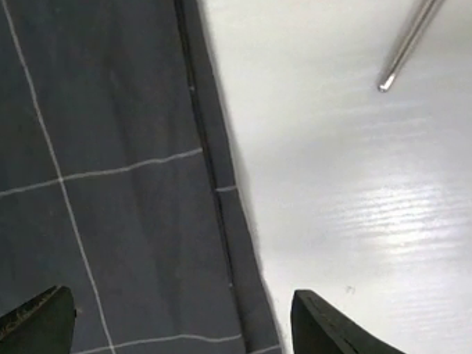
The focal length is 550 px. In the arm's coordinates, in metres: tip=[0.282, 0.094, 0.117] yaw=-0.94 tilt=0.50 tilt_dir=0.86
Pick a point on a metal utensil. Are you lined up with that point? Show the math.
Metal utensil: at (432, 0)
Where the gripper would land: (216, 192)
Offset right in the image ≈ 0.081 m
Offset up in the image ≈ 0.078 m
Image right, in the arm's axes = (cos(yaw), sin(yaw)) = (cos(-0.94), sin(-0.94)) = (0.590, -0.808)
Image up, in the arm's axes = (-sin(yaw), cos(yaw)) = (0.808, 0.590)
Move = offset right × image right + offset up × image up = 0.081 × (0.590, -0.808) + 0.078 × (0.808, 0.590) = (0.111, -0.019) m
Target = tip + move = (0.282, 0.094) + (0.111, -0.019) = (0.393, 0.075) m
Distance to move = √(0.111² + (-0.019)²) = 0.113 m
Lined up (within 0.02 m)? 0.113 ≥ 0.02, so no
